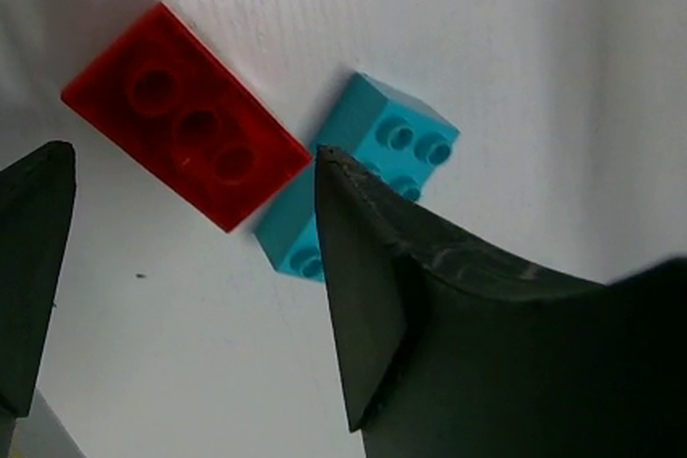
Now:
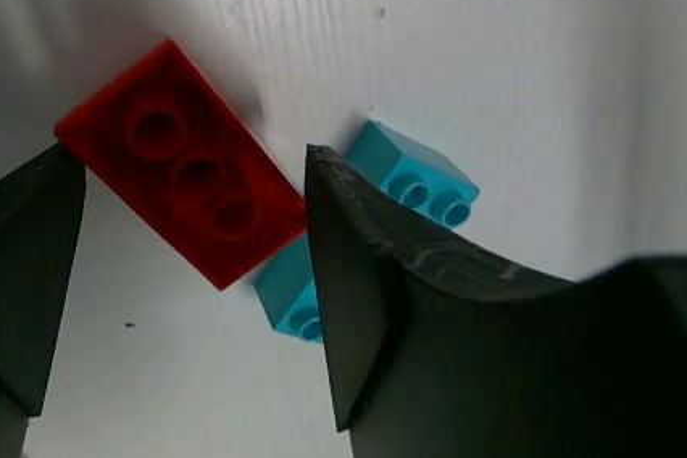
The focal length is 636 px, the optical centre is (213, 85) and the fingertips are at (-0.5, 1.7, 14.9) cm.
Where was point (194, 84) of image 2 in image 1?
[188, 44]
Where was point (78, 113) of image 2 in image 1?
[81, 79]
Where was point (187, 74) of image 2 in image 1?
[181, 36]
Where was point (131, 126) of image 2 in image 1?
[131, 86]
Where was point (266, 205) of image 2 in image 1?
[263, 151]
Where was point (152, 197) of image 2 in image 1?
[156, 150]
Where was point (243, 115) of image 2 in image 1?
[238, 71]
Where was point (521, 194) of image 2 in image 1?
[497, 138]
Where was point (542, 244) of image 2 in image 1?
[519, 186]
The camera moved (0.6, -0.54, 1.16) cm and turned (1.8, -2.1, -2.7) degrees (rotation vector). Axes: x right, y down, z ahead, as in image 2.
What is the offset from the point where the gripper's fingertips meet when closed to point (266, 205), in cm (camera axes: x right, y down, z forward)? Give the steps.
Match in image 1: (263, 151)
Lens distortion: small
With the camera's turn undone = (263, 151) rotated by (-1.8, 2.1, 2.7) degrees = (283, 174)
Parallax in y = 174 - 205 = -31 px
Pixels from centre = 174 - 85 = 89 px
Depth = (focal length * move down - pixels from centre * move ahead) / parallax = (636 * (-0.54) - 89 * 1.16) / (-31) = (-343.44 - 103.24) / (-31) = -446.68 / (-31) = 14.4 cm
Right of the camera = (x - centre x) * depth / focal length = (266 - 213) * 14.4 / 636 = 1.2 cm
Down from the camera = (y - centre y) * depth / focal length = (205 - 85) * 14.4 / 636 = 2.7 cm
Offset = (right, down, depth) - fingertips = (1.2, 2.7, 14.4) - (-0.5, 1.7, 14.9) = (1.7, 1.0, -0.5) cm
Would the fingertips close on that exact spot? yes
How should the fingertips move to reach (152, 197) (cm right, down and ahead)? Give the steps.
Match in image 1: (156, 150)
Lens distortion: small
With the camera's turn undone = (156, 150) rotated by (-1.8, 2.1, 2.7) degrees = (176, 168)
Parallax in y = 168 - 197 = -29 px
Pixels from centre = 168 - 85 = 83 px
Depth = (focal length * move down - pixels from centre * move ahead) / parallax = (636 * (-0.54) - 83 * 1.16) / (-29) = (-343.44 - 96.28) / (-29) = -439.72 / (-29) = 15.2 cm
Right of the camera = (x - centre x) * depth / focal length = (152 - 213) * 15.2 / 636 = -1.5 cm
Down from the camera = (y - centre y) * depth / focal length = (197 - 85) * 15.2 / 636 = 2.7 cm
Offset = (right, down, depth) - fingertips = (-1.5, 2.7, 15.2) - (-0.5, 1.7, 14.9) = (-1.0, 1.0, 0.3) cm
Would the fingertips close on that exact spot? yes
